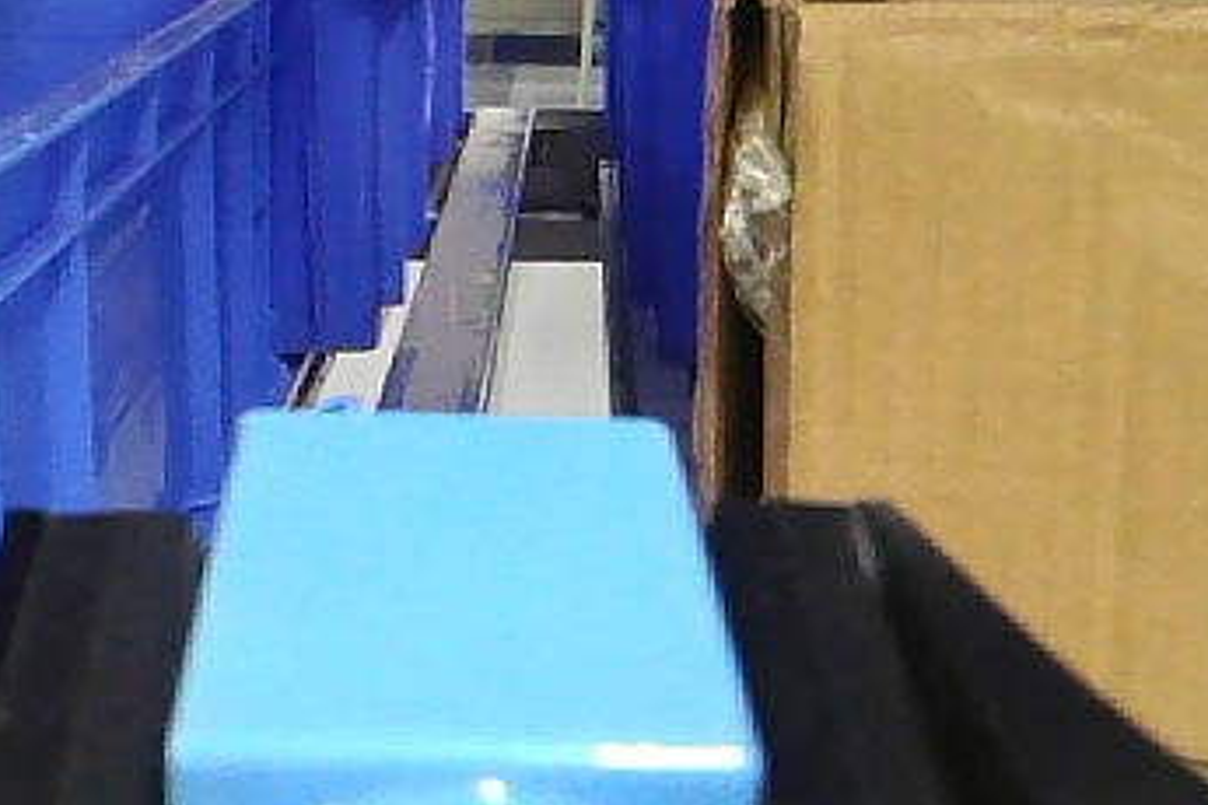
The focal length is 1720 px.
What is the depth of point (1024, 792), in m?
0.082
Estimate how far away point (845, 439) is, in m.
0.360
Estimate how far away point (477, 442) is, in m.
0.111
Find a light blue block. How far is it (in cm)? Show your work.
Location: (467, 754)
Opposite edges: (173, 736), (754, 736)
Apparent size = 754 − 173 = 581 px
Real size ≈ 2.9 cm
Depth = focal length × real size ÷ apparent size = 1720 × 2.9 ÷ 581 = 8.6 cm
